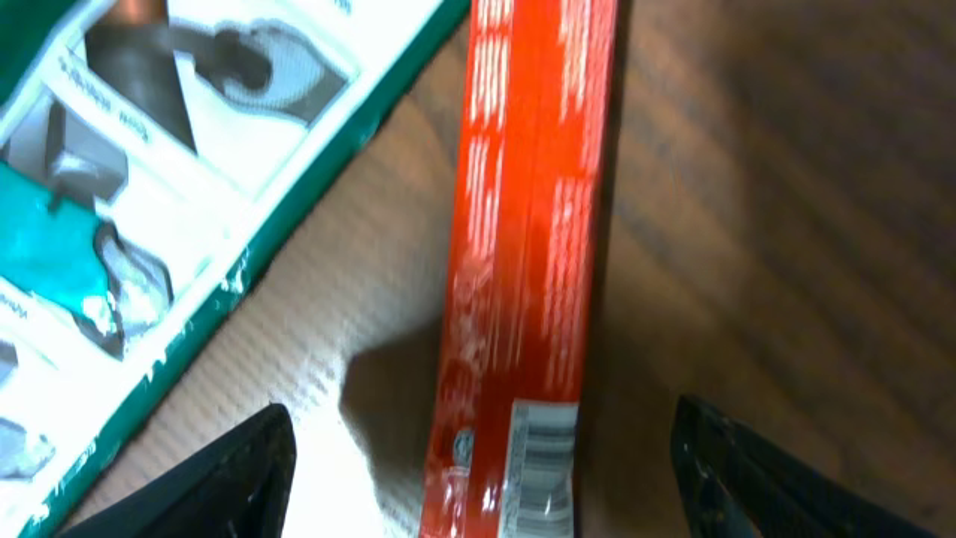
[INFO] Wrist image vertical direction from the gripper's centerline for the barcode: Down.
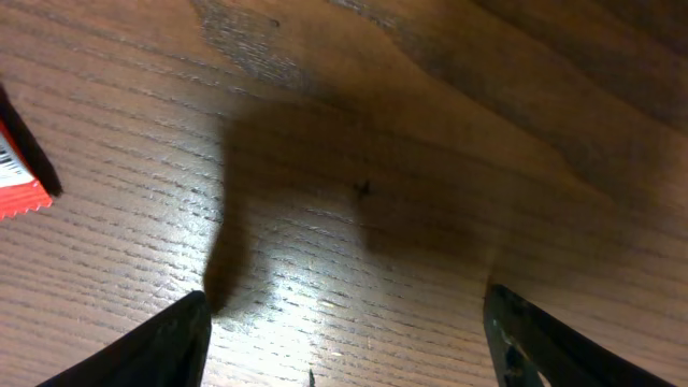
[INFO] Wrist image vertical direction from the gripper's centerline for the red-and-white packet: Up.
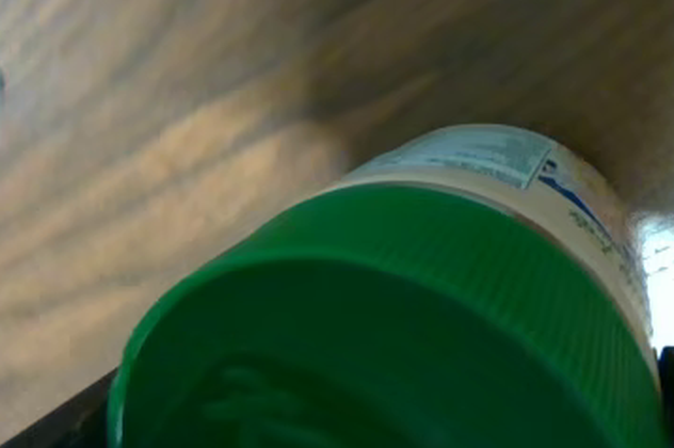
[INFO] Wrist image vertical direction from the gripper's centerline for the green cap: Up.
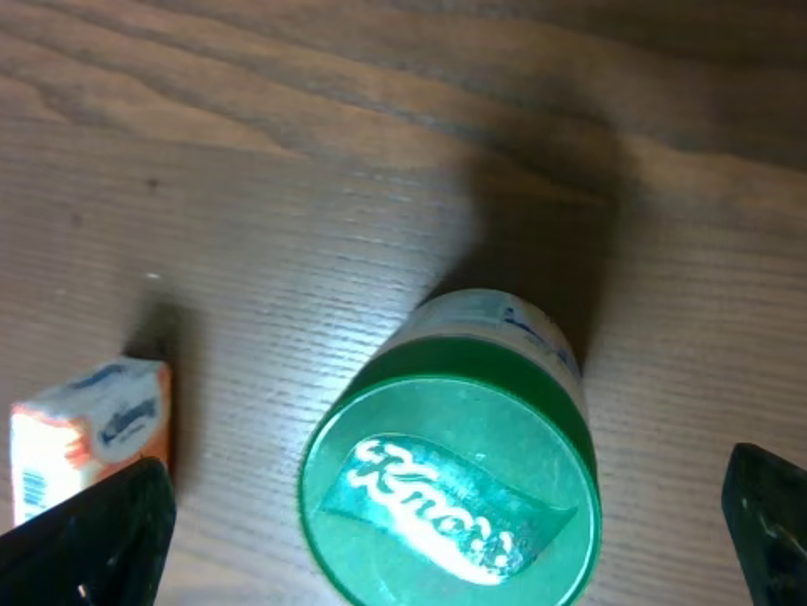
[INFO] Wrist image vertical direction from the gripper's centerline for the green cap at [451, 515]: Down.
